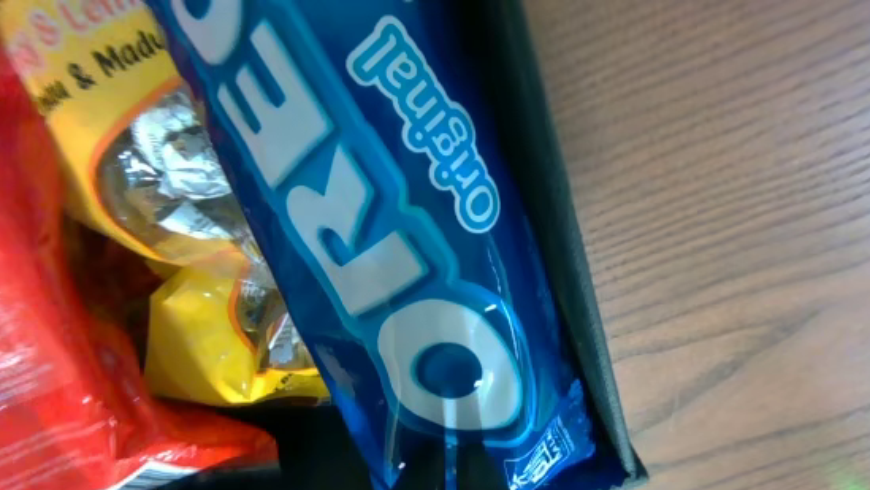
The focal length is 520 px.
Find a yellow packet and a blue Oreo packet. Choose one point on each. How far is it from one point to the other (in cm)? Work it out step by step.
Yellow packet: at (227, 349), depth: about 12.5 cm
Blue Oreo packet: at (354, 140), depth: about 7.7 cm
Difference in the image plane: about 5.5 cm
Depth difference = 12.5 - 7.7 = 4.8 cm
Straight-line distance = sqrt(difference in the image plane^2 + depth difference^2) = sqrt(5.5^2 + 4.8^2) = 7.3 cm
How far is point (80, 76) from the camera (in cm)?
9.4
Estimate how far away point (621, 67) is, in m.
0.144
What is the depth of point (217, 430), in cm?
12.5
